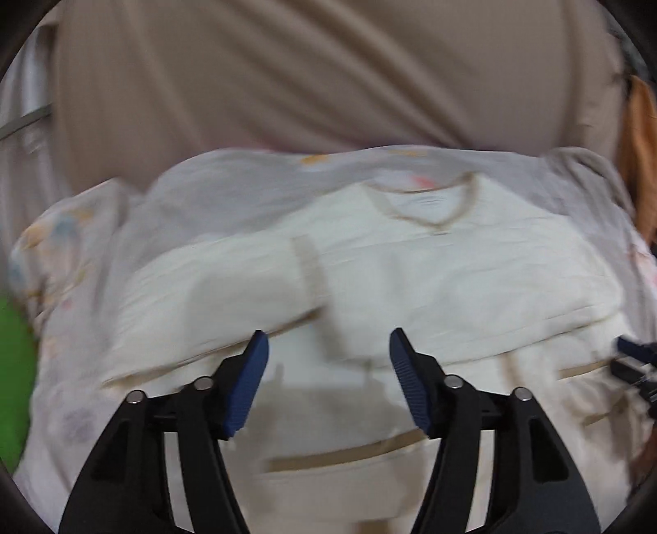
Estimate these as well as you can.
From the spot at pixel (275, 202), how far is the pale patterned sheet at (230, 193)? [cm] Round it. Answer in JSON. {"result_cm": 10}
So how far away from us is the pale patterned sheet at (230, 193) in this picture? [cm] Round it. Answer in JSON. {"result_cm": 43}
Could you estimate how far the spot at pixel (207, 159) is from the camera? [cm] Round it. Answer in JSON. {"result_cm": 45}
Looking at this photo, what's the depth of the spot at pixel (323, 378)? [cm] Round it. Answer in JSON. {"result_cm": 18}
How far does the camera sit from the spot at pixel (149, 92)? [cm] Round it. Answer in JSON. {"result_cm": 35}
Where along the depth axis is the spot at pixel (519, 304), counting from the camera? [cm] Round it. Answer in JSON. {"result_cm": 22}
